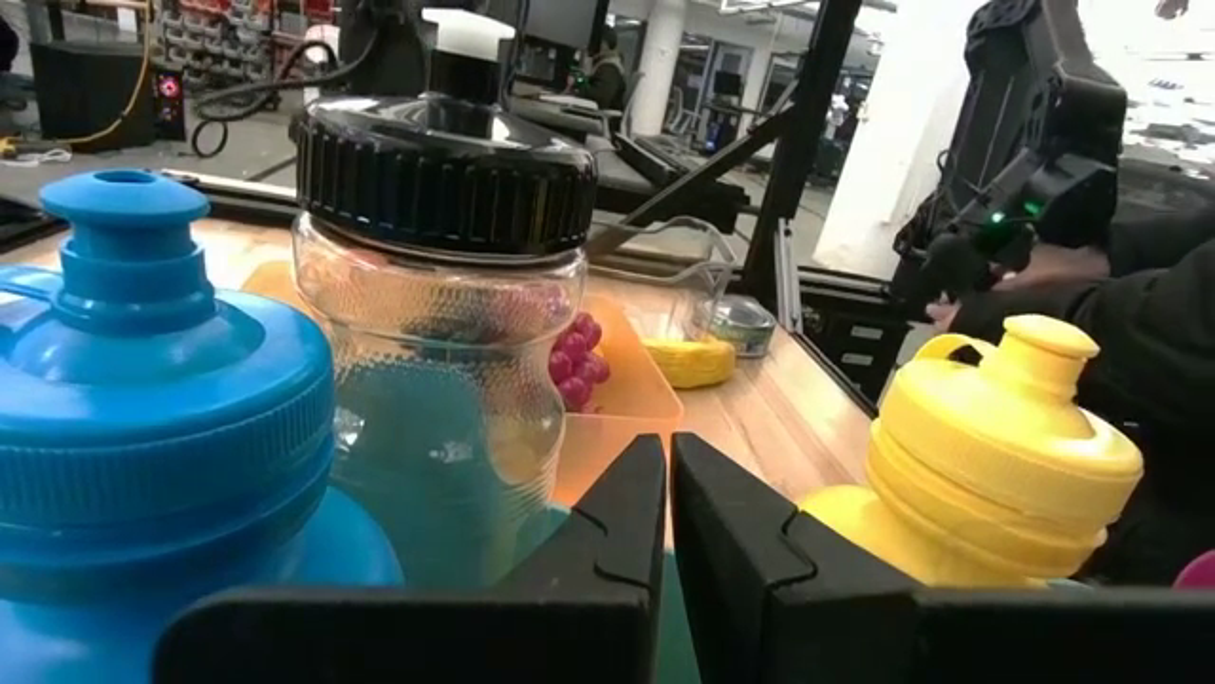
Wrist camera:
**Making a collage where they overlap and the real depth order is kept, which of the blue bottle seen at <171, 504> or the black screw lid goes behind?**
the black screw lid

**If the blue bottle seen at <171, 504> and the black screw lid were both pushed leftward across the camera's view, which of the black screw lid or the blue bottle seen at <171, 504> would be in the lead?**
the blue bottle

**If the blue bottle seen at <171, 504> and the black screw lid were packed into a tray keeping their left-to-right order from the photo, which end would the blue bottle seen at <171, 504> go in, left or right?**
left

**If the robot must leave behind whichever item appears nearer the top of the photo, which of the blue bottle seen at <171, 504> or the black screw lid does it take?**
the blue bottle

